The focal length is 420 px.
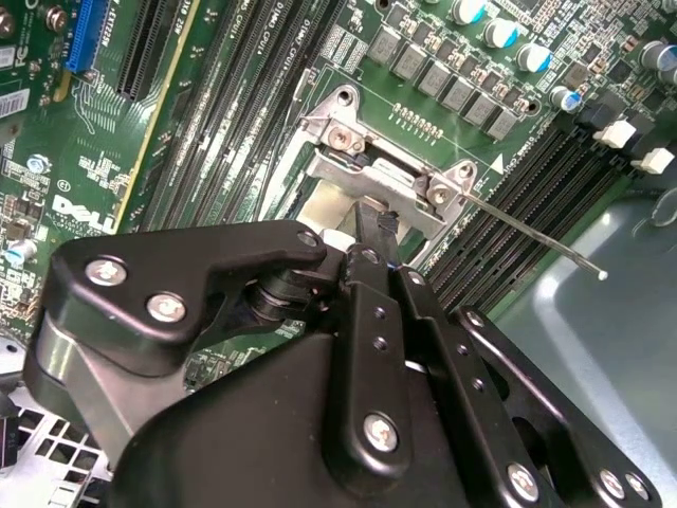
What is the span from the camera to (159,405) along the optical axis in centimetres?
6.5

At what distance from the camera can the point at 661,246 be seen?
0.154 metres

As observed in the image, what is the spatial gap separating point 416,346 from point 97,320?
0.069m

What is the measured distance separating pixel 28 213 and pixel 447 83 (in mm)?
178

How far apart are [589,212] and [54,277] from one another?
0.189 metres

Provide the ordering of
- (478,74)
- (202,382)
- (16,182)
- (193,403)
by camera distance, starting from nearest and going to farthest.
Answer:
(193,403)
(478,74)
(16,182)
(202,382)

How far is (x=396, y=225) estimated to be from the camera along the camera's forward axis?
0.158 m

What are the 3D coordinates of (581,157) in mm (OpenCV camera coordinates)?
(95, -37, 162)

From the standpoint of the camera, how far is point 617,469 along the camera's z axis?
3.36 inches

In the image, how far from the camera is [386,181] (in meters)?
0.161

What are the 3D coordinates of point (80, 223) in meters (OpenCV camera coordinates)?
(-0.111, -0.012, 0.179)

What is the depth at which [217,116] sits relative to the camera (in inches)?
6.07

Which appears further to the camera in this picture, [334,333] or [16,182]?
[16,182]

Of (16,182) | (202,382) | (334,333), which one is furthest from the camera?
(202,382)

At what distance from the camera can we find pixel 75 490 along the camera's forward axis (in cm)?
23.3

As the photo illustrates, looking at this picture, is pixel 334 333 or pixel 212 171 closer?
pixel 334 333

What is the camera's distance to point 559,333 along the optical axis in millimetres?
175

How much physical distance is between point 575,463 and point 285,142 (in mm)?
133

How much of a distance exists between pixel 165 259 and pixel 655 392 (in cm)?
15.3

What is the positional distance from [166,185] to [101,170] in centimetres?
2.7

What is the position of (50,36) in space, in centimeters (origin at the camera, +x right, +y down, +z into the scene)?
(-8.4, -6.3, 12.1)

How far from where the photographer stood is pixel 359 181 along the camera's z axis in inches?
6.28

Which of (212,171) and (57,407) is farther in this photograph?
(212,171)
